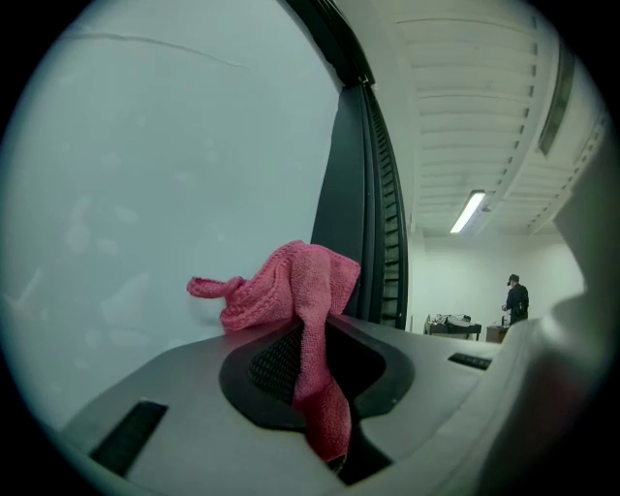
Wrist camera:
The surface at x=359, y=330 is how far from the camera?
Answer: Approximately 7.2 cm.
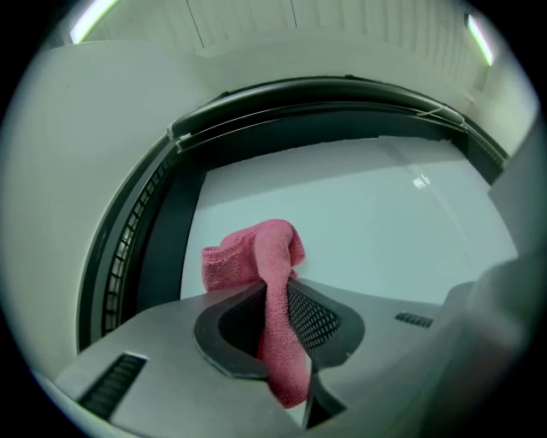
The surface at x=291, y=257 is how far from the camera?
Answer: Approximately 12.0 cm.
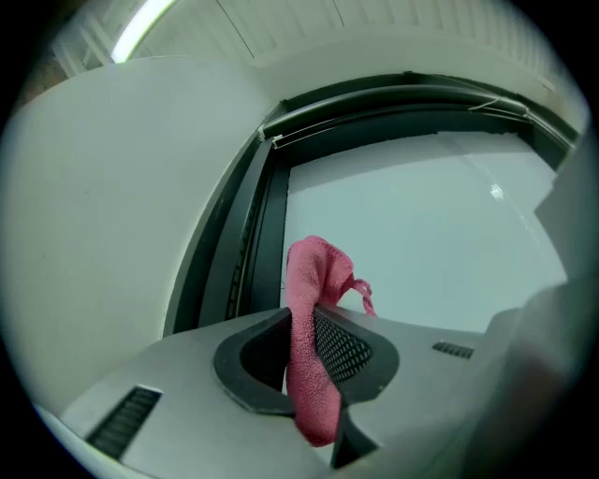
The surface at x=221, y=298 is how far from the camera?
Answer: Approximately 10.6 cm.
